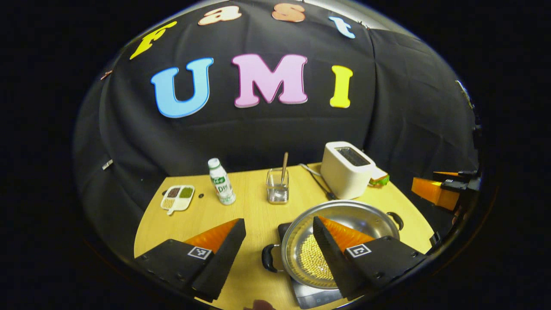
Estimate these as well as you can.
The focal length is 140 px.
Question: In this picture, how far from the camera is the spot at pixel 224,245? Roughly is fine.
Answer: Roughly 8 centimetres from the viewpoint.

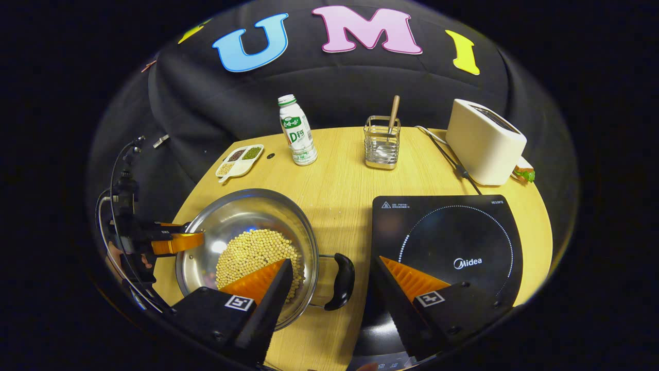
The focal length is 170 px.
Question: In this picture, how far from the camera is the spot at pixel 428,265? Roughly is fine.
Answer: Roughly 16 centimetres from the viewpoint.

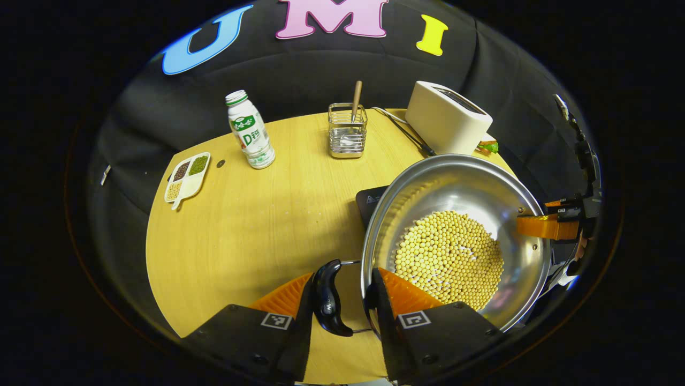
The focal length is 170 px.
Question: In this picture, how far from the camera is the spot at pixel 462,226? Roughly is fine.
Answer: Roughly 21 centimetres from the viewpoint.

